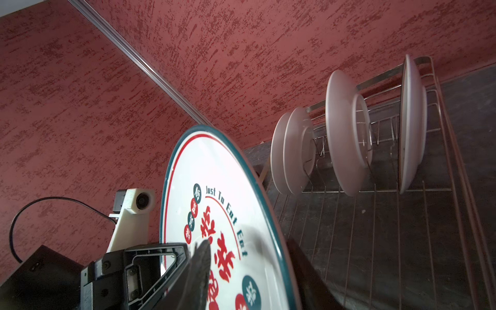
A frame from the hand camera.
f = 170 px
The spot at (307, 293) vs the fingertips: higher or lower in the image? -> Lower.
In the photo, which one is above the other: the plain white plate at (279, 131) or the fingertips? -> The plain white plate at (279, 131).
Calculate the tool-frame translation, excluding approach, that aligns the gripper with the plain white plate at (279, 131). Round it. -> 7 cm to the right; 4 cm down.
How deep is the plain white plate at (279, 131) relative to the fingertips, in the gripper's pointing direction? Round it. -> Approx. 27 cm.
